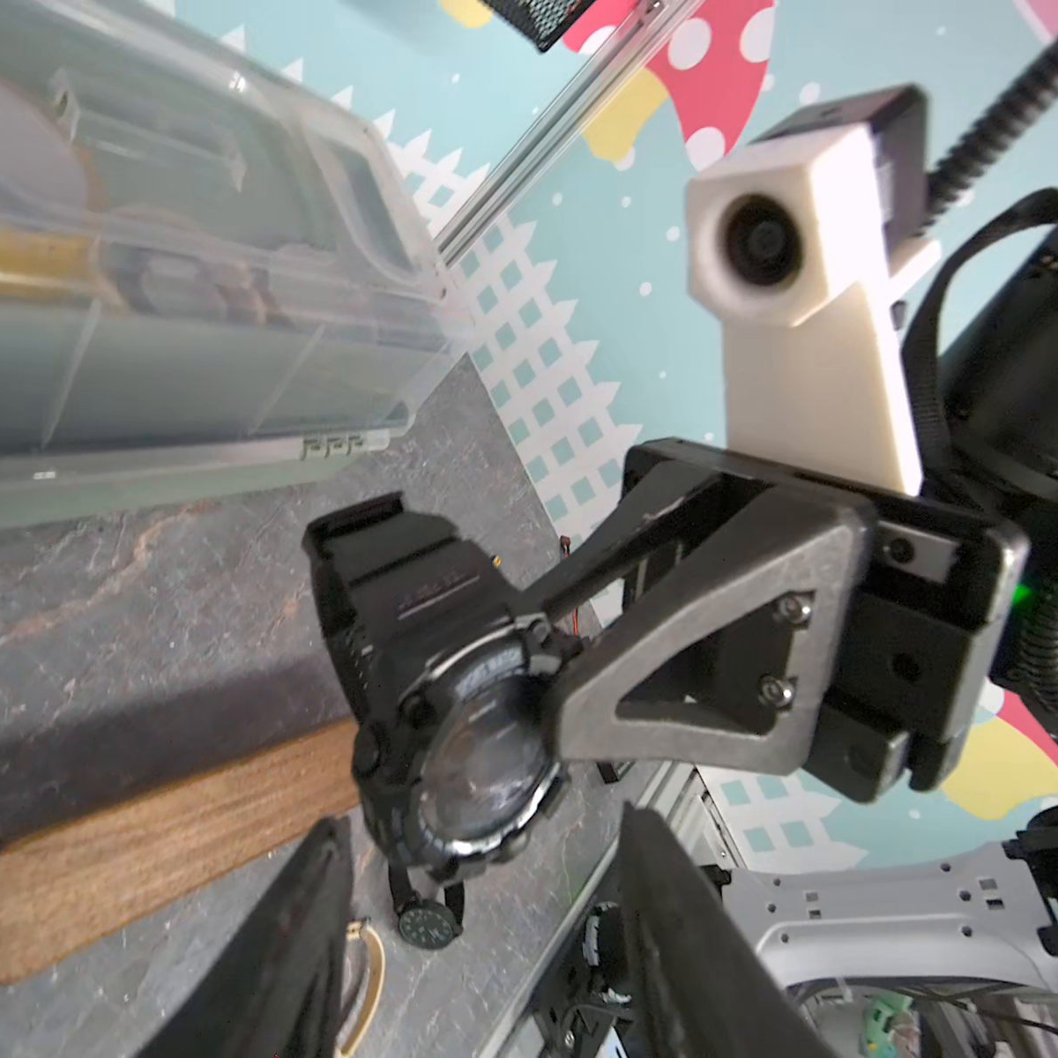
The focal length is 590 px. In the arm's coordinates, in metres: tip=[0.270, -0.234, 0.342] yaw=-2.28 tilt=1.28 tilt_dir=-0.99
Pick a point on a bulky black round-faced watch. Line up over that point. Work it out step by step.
Bulky black round-faced watch: pixel (481, 761)
Going straight down, the gripper lands at: (393, 874)
Offset right in the picture ≈ 0.008 m
Offset up in the picture ≈ 0.017 m
Picture right, in the arm's axes = (cos(yaw), sin(yaw)) = (cos(-2.28), sin(-2.28)) = (-0.651, -0.759)
Picture up, in the arm's axes = (-sin(yaw), cos(yaw)) = (0.759, -0.651)
Move = offset right × picture right + offset up × picture up = 0.008 × (-0.651, -0.759) + 0.017 × (0.759, -0.651) = (0.008, -0.017) m
New position = tip + move = (0.270, -0.234) + (0.008, -0.017) = (0.278, -0.251) m
Length of the move = √(0.008² + (-0.017)²) = 0.019 m
Lined up to begin with (within 0.02 m)? 0.019 < 0.02, so yes
